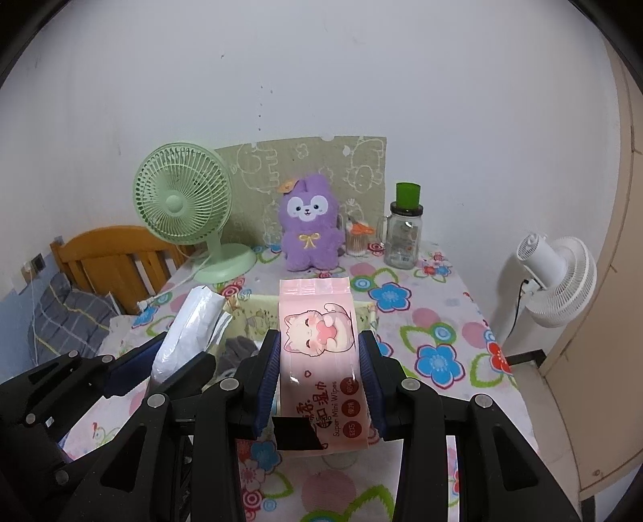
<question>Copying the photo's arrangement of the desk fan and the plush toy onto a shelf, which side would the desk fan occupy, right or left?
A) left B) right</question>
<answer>A)</answer>
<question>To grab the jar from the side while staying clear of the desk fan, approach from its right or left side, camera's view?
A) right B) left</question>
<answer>A)</answer>
